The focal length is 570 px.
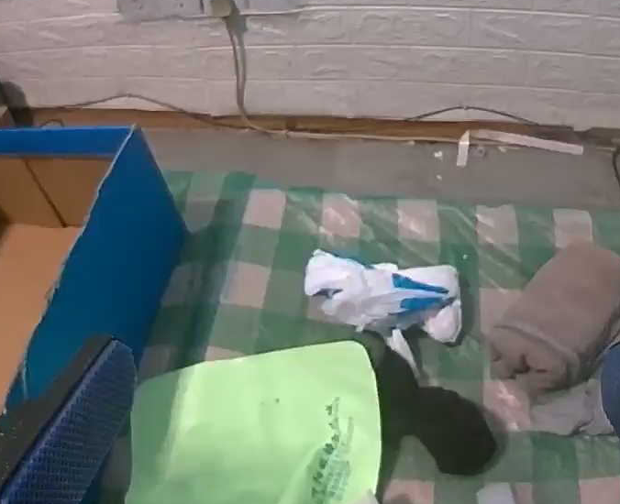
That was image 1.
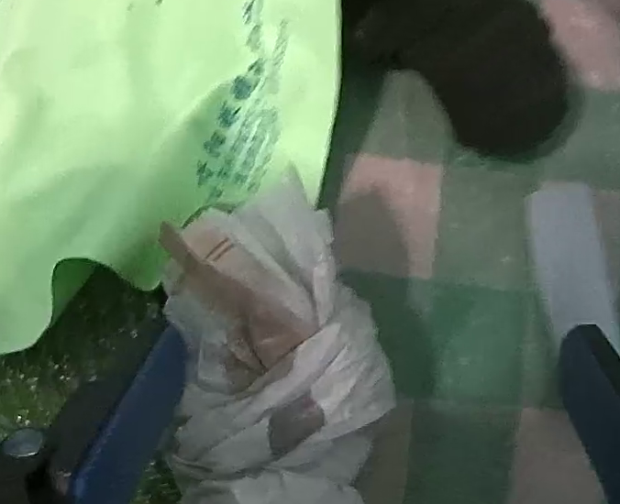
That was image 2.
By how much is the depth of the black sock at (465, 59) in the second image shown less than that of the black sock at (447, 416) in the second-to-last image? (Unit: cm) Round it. 17
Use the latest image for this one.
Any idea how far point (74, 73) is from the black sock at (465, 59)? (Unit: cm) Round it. 12
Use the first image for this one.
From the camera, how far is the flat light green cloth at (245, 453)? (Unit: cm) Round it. 33
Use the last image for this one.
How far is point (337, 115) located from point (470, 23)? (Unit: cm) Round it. 5
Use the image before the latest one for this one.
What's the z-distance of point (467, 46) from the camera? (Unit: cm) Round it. 85
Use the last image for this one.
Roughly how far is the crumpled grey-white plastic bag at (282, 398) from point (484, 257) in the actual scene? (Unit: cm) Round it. 8
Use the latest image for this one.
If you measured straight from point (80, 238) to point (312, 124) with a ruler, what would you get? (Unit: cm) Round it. 7
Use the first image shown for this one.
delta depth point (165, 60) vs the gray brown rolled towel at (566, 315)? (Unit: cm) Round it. 71
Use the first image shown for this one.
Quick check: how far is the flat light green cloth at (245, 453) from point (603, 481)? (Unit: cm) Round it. 22
